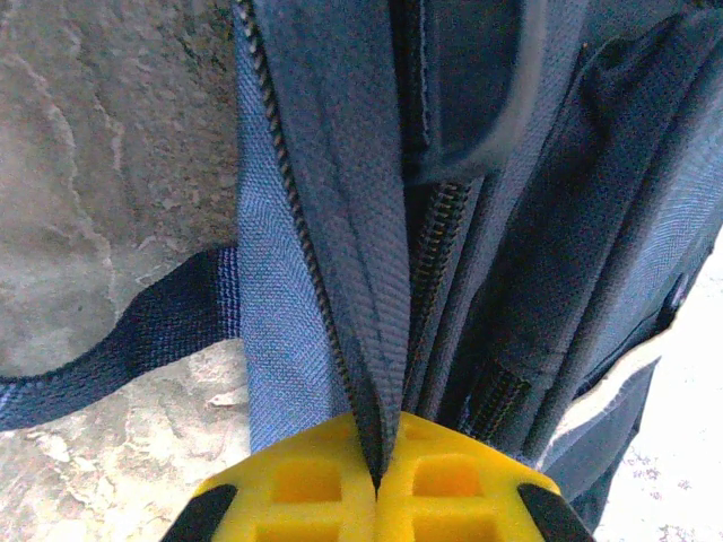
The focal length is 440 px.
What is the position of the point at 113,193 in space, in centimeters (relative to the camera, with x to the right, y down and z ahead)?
(-4.6, -1.4, 7.9)

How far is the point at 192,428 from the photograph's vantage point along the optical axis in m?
0.11

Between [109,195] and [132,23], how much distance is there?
2.9 cm

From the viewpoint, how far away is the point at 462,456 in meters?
0.07

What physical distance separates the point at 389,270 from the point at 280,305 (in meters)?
0.03

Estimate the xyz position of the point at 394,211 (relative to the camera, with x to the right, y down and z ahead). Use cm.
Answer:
(0.4, -1.0, 7.1)

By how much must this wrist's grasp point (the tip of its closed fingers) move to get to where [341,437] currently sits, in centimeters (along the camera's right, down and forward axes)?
(-0.6, -0.6, -1.5)

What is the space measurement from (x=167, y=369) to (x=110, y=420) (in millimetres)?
15

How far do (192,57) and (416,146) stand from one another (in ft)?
0.15

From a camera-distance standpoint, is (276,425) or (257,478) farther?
(276,425)

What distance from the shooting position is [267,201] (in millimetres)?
88

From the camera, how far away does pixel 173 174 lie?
0.09 meters

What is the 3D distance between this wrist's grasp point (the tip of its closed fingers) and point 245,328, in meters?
0.04

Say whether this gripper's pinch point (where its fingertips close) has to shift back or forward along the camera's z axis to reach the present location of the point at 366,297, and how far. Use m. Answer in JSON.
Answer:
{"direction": "back", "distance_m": 0.024}

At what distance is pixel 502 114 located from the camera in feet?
0.26

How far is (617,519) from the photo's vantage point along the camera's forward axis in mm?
489

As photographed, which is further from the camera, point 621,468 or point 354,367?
point 621,468

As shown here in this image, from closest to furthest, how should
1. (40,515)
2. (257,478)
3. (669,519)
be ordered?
1. (257,478)
2. (40,515)
3. (669,519)

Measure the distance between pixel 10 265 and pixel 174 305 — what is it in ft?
0.10

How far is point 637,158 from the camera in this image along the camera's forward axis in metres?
0.10

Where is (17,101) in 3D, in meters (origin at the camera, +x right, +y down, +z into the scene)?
(-0.052, -0.025, 0.065)

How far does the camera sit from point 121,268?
3.33 inches

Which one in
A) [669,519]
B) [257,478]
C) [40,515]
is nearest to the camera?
[257,478]

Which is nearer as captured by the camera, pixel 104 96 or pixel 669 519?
pixel 104 96

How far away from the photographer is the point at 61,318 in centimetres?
7.9

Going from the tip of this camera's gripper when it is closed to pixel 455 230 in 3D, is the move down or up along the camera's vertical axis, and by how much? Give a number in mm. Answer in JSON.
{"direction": "up", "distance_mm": 43}

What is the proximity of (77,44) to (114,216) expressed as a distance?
28 millimetres
